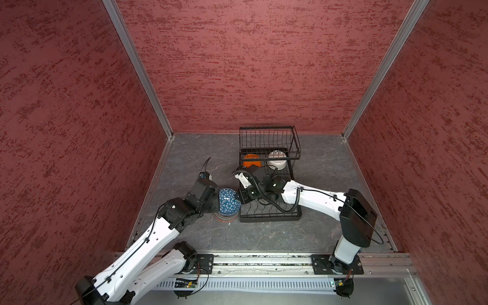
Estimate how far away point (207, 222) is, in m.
0.865
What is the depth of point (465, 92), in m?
0.578
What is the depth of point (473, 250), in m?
0.554
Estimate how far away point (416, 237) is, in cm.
73.9
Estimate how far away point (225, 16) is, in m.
0.751
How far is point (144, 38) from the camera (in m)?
0.825
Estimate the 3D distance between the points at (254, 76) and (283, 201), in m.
0.659
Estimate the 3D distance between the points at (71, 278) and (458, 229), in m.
1.244
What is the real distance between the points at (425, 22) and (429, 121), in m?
0.394
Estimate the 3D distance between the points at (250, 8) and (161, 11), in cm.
36.0
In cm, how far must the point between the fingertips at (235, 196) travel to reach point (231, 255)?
24.6
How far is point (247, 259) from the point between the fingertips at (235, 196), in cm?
26.2
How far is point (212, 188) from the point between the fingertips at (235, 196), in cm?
26.3
